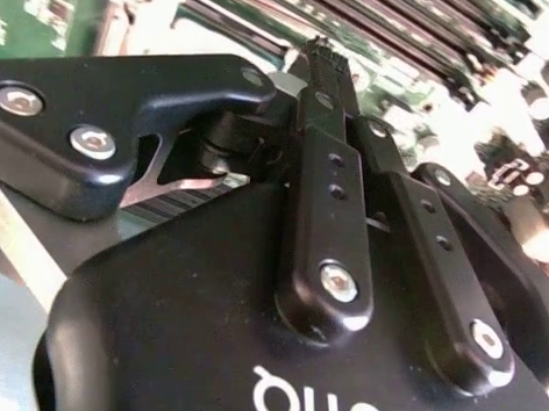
**What depth does the camera see pixel (532,196) at?
a. 202 mm b. 325 mm**
a. 202 mm

**Need depth of pixel (426,196) from the camera.
a. 189 mm b. 48 mm c. 24 mm d. 96 mm**
d. 96 mm

**Range to pixel (290,338)?
a. 60 mm b. 91 mm c. 139 mm**
a. 60 mm

**Estimate the depth separation of pixel (365,26) relative to pixel (386,240).
a. 72 mm b. 134 mm**
a. 72 mm

